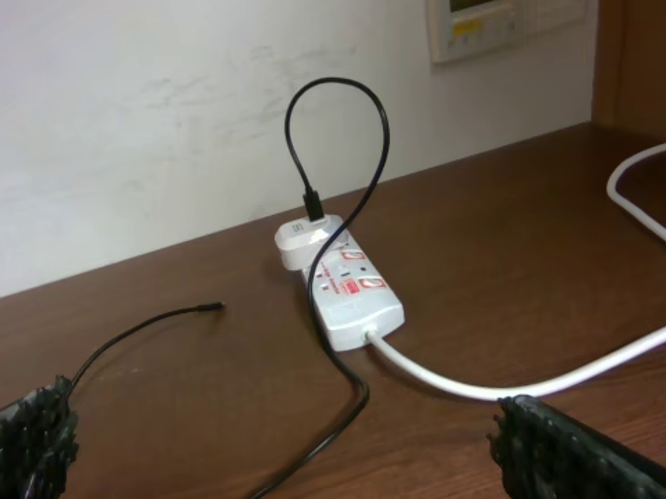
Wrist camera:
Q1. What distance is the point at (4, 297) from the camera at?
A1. ~56.7 centimeters

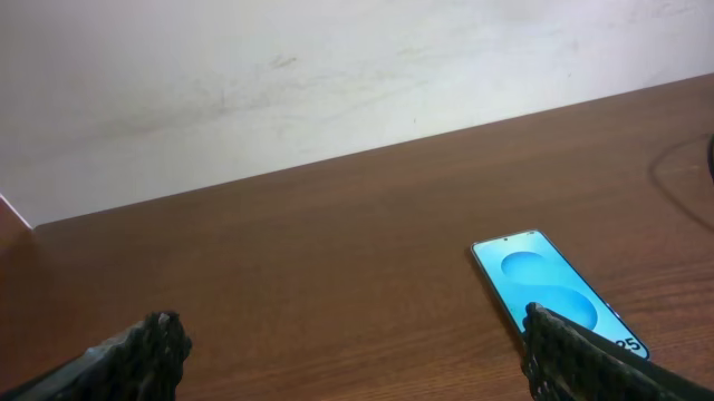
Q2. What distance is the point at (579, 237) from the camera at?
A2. ~34.5 centimeters

